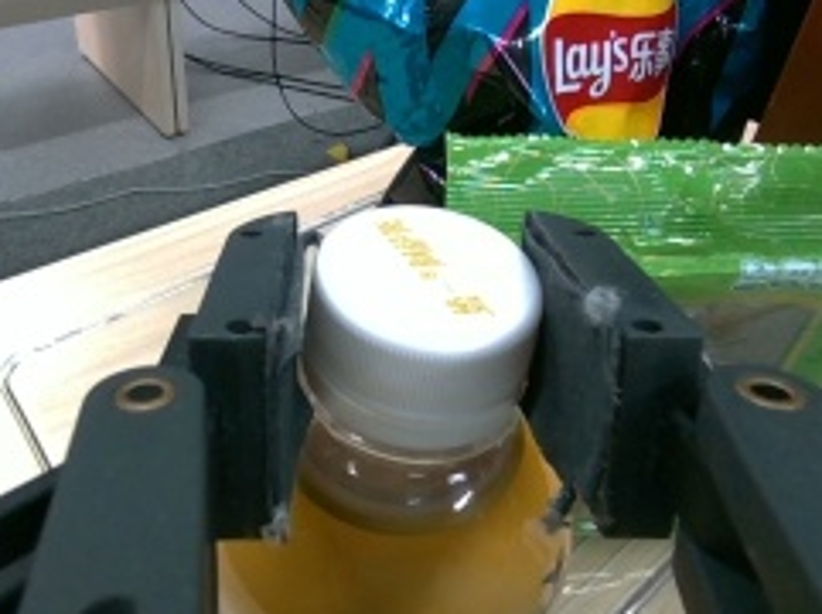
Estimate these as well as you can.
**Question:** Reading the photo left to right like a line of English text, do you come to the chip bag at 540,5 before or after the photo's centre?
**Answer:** After.

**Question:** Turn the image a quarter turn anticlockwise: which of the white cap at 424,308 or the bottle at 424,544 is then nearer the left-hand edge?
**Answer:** The white cap.

